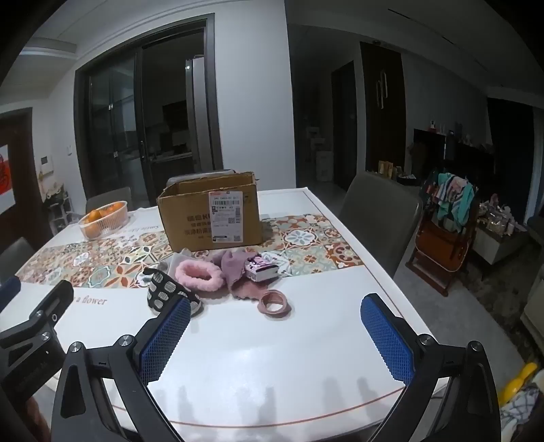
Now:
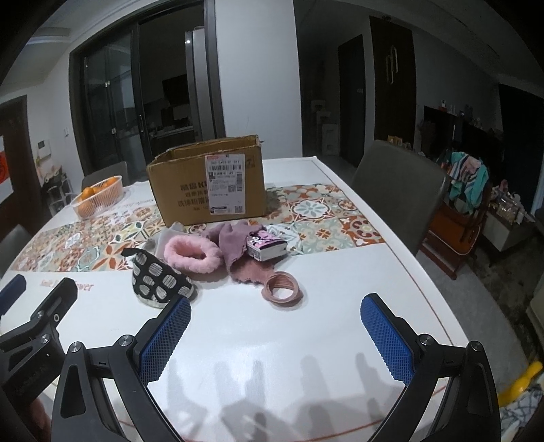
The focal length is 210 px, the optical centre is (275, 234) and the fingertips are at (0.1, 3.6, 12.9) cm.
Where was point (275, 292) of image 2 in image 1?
[268, 306]
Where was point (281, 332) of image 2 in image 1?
[274, 338]
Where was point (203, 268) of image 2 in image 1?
[209, 287]
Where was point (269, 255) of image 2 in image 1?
[263, 277]
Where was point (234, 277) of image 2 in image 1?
[235, 295]
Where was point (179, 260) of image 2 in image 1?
[188, 280]
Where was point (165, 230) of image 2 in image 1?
[176, 255]
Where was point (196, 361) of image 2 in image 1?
[200, 365]
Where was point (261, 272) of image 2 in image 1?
[257, 290]
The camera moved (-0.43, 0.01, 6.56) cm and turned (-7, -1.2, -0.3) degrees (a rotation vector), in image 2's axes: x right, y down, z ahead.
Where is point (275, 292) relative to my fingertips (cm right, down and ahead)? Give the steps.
Match in image 1: (268, 306)
Lens distortion: too large to triangulate
Estimated depth ~ 27.1 cm
Right of the camera ~ 0.0 cm
Down from the camera ~ 7.7 cm
From the fingertips = (right, down, depth) - fingertips = (0.0, 7.7, 27.1) - (0.1, 3.6, 12.9) = (-0.1, 4.1, 14.2) cm
Between the fingers? no
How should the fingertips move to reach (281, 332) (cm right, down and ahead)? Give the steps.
Match in image 1: (274, 338)
Lens distortion: too large to triangulate
Estimated depth ~ 22.4 cm
Right of the camera ~ 0.8 cm
Down from the camera ~ 11.3 cm
From the fingertips = (right, down, depth) - fingertips = (0.8, 11.3, 22.4) - (0.1, 3.6, 12.9) = (0.7, 7.7, 9.5) cm
Between the fingers? no
